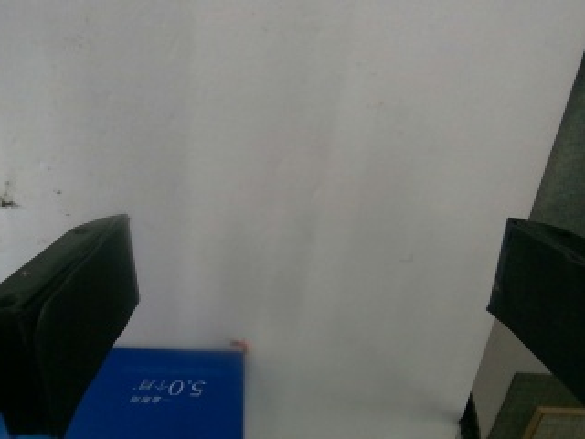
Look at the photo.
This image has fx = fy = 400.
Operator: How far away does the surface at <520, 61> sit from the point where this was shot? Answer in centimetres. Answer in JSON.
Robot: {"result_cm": 18.1}
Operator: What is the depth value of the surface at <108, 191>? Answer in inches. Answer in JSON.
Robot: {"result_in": 7.1}
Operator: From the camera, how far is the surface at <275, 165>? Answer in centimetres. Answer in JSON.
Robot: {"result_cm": 18.6}
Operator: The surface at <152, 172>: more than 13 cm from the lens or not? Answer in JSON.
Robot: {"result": true}
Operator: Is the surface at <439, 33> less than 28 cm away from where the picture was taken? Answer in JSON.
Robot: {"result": true}
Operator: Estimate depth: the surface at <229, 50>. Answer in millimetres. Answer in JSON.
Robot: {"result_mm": 165}
